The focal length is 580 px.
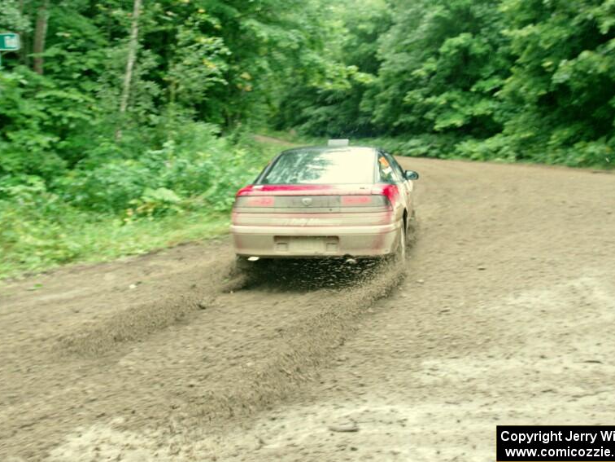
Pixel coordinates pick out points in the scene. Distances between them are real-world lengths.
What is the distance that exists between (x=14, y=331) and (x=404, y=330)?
3309mm

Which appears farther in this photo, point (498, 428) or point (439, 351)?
point (439, 351)

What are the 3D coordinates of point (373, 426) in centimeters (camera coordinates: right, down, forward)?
(36, 107, 316)

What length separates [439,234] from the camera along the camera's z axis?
28.5 ft

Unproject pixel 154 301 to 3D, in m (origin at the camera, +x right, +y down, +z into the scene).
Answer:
(-1.46, 0.68, 5.48)

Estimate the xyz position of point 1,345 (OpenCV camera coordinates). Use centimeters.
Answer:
(-245, 91, 459)

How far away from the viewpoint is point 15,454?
9.74 feet

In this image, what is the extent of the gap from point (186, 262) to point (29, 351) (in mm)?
3060

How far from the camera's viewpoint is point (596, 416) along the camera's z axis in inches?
123

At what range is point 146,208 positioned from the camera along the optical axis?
1003 cm

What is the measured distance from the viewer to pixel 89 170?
36.4ft

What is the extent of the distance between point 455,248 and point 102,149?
23.9 feet

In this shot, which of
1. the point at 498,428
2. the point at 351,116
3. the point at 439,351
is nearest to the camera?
the point at 498,428

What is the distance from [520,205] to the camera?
34.9ft

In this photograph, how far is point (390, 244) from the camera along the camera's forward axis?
594 cm

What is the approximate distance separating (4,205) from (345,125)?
36.0 metres

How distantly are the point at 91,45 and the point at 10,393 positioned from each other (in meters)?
10.5

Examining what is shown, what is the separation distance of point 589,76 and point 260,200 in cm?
1480

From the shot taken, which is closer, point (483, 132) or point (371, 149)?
point (371, 149)

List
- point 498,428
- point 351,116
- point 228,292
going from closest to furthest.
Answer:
1. point 498,428
2. point 228,292
3. point 351,116

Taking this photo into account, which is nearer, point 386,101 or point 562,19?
point 562,19

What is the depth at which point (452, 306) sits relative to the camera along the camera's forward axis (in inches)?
205

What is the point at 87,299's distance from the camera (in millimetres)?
5830
